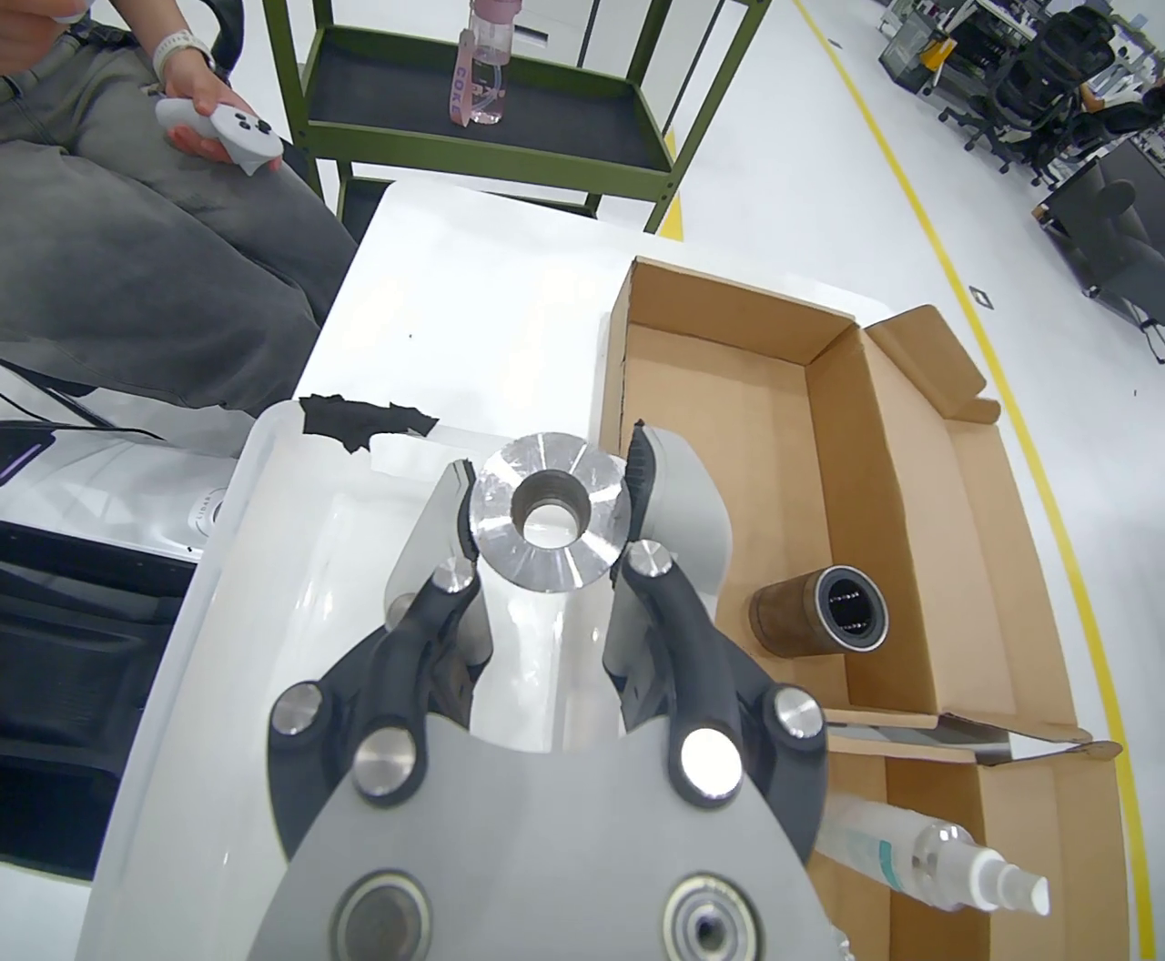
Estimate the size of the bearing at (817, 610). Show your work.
True span ≈ 8.6 cm
Edges: (748, 616), (885, 606)
Span in the image = √((885 − 748)² + (616 − 606)²) = 137 px
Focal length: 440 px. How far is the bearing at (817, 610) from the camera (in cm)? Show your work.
Distance from the camera = focal length × true span / span in the image = 440 × 8.6 / 137 = 27.6 cm
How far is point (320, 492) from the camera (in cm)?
29.2
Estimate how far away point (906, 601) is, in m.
0.28
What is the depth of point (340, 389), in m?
0.33
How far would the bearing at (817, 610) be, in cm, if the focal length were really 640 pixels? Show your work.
Distance from the camera = focal length × true span / span in the image = 640 × 8.6 / 137 = 40.2 cm
